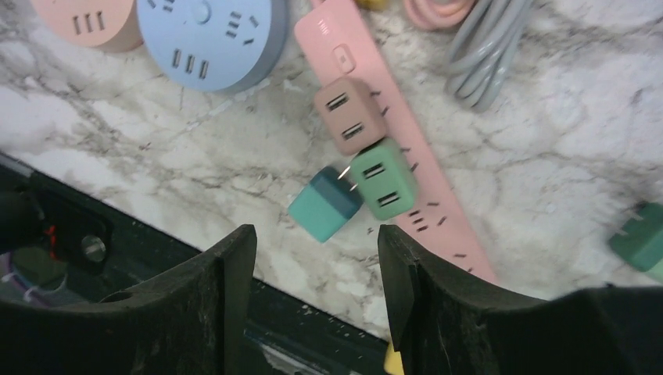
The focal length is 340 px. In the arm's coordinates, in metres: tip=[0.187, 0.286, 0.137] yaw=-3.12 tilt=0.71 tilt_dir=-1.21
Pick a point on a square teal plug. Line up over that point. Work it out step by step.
Square teal plug: pixel (381, 172)
Going straight down, the gripper lands at: (367, 179)
Gap right in the image: about 0.020 m
Gap up in the image: about 0.019 m
Image right, in the arm's axes = (cos(yaw), sin(yaw)) = (cos(-3.12), sin(-3.12)) = (-1.000, -0.022)
Image up, in the arm's axes = (-sin(yaw), cos(yaw)) = (0.022, -1.000)
Move = gap right * image right + gap up * image up = 0.020 * (-1.000, -0.022) + 0.019 * (0.022, -1.000) = (-0.020, -0.019) m
New position = tip + move = (0.187, 0.286) + (-0.020, -0.019) = (0.167, 0.267) m
Length of the move = sqrt((-0.020)^2 + (-0.019)^2) = 0.028 m
Lined up already (within 0.02 m)? 0.028 >= 0.02, so no
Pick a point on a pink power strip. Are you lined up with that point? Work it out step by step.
Pink power strip: pixel (332, 34)
Going straight down, the gripper lands at: (367, 179)
Gap right in the image: about -0.018 m
Gap up in the image: about 0.100 m
Image right, in the arm's axes = (cos(yaw), sin(yaw)) = (cos(-3.12), sin(-3.12)) = (-1.000, -0.022)
Image up, in the arm's axes = (-sin(yaw), cos(yaw)) = (0.022, -1.000)
Move = gap right * image right + gap up * image up = -0.018 * (-1.000, -0.022) + 0.100 * (0.022, -1.000) = (0.020, -0.100) m
New position = tip + move = (0.187, 0.286) + (0.020, -0.100) = (0.207, 0.186) m
Length of the move = sqrt(0.020^2 + (-0.100)^2) = 0.102 m
Lined up (within 0.02 m)? 0.102 >= 0.02, so no
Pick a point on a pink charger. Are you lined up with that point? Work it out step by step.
Pink charger: pixel (95, 23)
Going straight down, the gripper lands at: (367, 179)
Gap right in the image: about -0.207 m
Gap up in the image: about 0.121 m
Image right, in the arm's axes = (cos(yaw), sin(yaw)) = (cos(-3.12), sin(-3.12)) = (-1.000, -0.022)
Image up, in the arm's axes = (-sin(yaw), cos(yaw)) = (0.022, -1.000)
Move = gap right * image right + gap up * image up = -0.207 * (-1.000, -0.022) + 0.121 * (0.022, -1.000) = (0.210, -0.116) m
New position = tip + move = (0.187, 0.286) + (0.210, -0.116) = (0.397, 0.170) m
Length of the move = sqrt(0.210^2 + (-0.116)^2) = 0.240 m
Lined up (within 0.02 m)? 0.240 >= 0.02, so no
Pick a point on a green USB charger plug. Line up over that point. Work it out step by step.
Green USB charger plug: pixel (636, 244)
Going straight down, the gripper lands at: (367, 179)
Gap right in the image: about 0.176 m
Gap up in the image: about -0.031 m
Image right, in the arm's axes = (cos(yaw), sin(yaw)) = (cos(-3.12), sin(-3.12)) = (-1.000, -0.022)
Image up, in the arm's axes = (-sin(yaw), cos(yaw)) = (0.022, -1.000)
Move = gap right * image right + gap up * image up = 0.176 * (-1.000, -0.022) + (-0.031) * (0.022, -1.000) = (-0.177, 0.027) m
New position = tip + move = (0.187, 0.286) + (-0.177, 0.027) = (0.010, 0.313) m
Length of the move = sqrt((-0.177)^2 + 0.027^2) = 0.179 m
Lined up already (within 0.02 m)? 0.179 >= 0.02, so no
